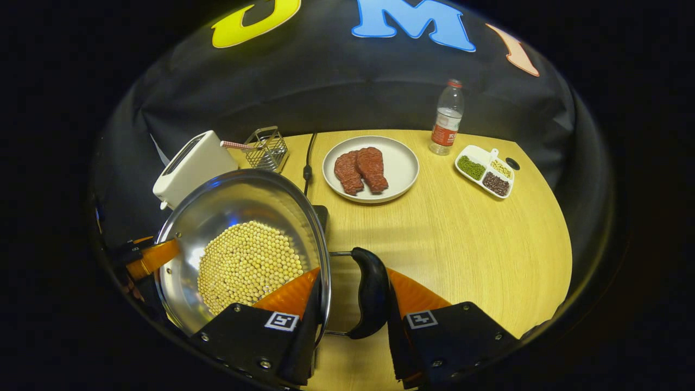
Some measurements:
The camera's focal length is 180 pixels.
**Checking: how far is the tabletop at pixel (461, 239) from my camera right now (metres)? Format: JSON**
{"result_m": 0.261}

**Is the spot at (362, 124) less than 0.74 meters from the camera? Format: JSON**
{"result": true}

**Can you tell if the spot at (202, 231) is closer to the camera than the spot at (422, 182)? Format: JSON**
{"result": true}

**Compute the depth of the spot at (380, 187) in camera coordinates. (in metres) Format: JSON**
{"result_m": 0.338}

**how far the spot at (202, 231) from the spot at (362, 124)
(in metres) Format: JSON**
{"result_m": 0.516}

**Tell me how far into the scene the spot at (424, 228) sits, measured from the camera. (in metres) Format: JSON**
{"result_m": 0.289}

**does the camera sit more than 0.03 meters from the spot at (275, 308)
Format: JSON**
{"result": true}

